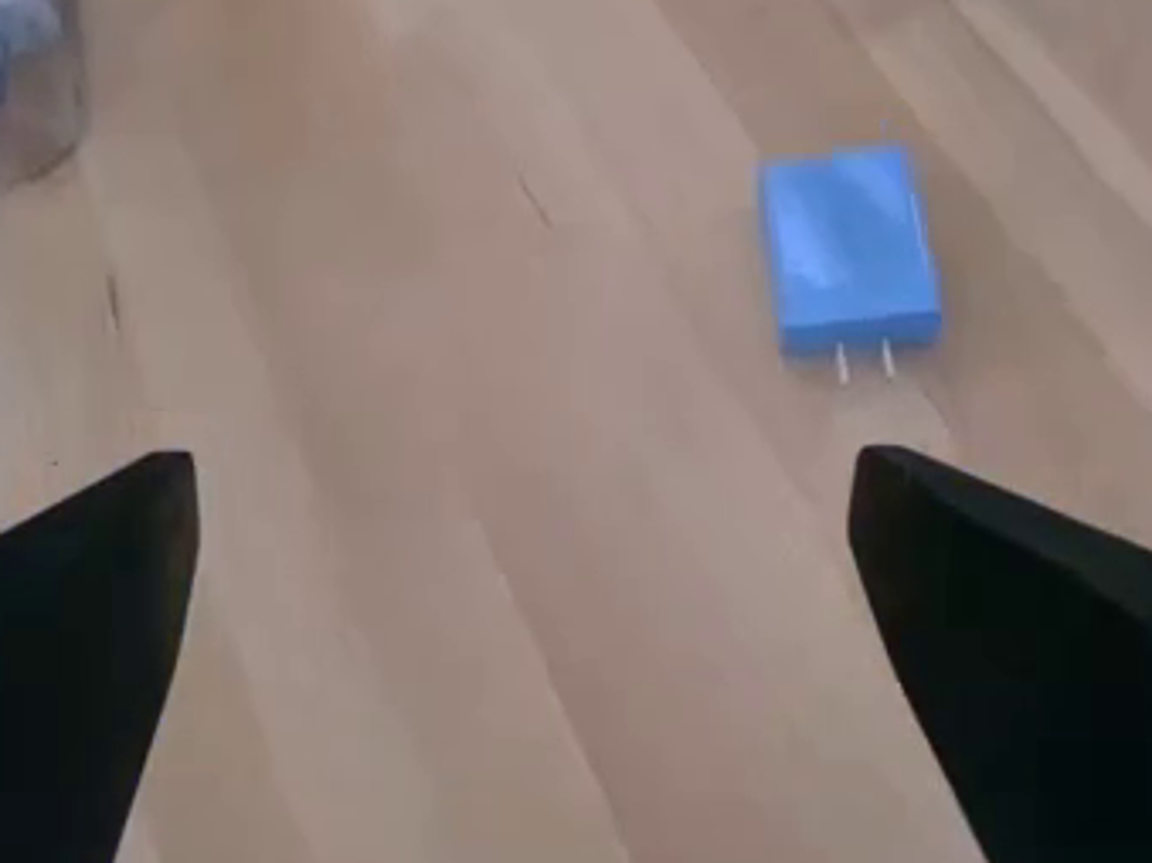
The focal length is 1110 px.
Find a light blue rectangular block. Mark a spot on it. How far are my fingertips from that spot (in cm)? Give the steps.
Where the fingertips would meet: at (540, 497), depth ≈ 10.9 cm
Light blue rectangular block: at (851, 259), depth ≈ 32.5 cm
Ahead = object depth - fingertip depth = 32.5 - 10.9 = 21.6 cm
Right of the fingertips ≈ 11.3 cm
Down from the fingertips ≈ -3.3 cm
Distance = √(ahead² + right² + down²) = √(21.6² + 11.3² + (-3.3)²) = 24.6 cm
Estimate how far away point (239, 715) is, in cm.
36.4
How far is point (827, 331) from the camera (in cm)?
32.5
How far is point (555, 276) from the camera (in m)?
0.383
